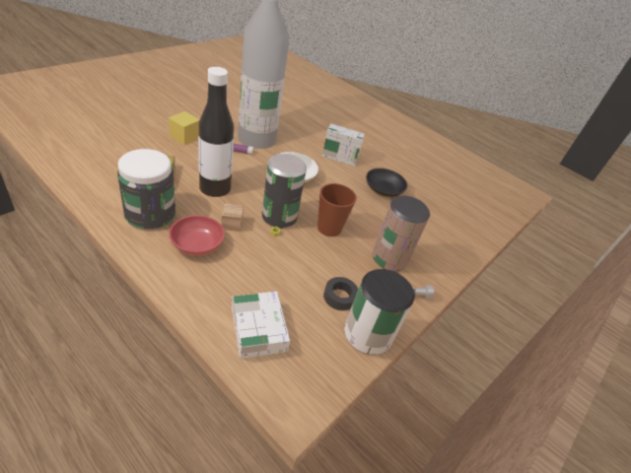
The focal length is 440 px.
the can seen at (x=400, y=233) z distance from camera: 0.70 m
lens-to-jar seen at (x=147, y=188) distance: 0.67 m
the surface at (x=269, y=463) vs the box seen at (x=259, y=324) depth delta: 0.78 m
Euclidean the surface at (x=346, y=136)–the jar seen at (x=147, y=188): 0.45 m
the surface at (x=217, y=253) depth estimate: 0.72 m
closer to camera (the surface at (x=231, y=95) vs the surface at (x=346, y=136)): the surface at (x=346, y=136)
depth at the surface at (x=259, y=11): 0.80 m
